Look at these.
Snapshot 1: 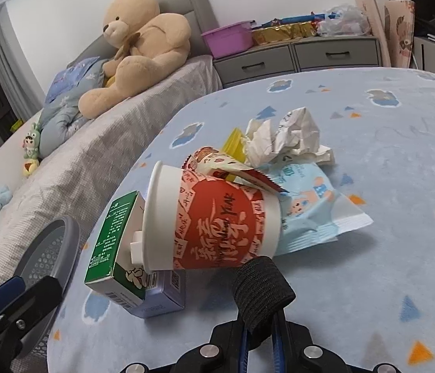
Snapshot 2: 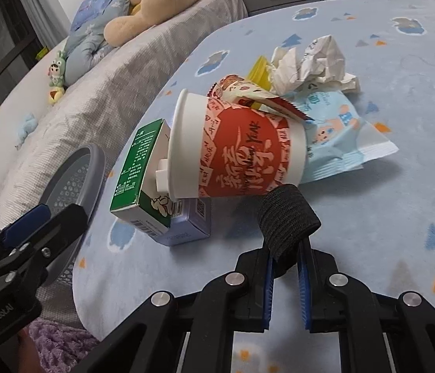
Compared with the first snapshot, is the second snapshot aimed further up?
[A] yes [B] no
B
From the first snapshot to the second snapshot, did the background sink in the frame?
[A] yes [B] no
B
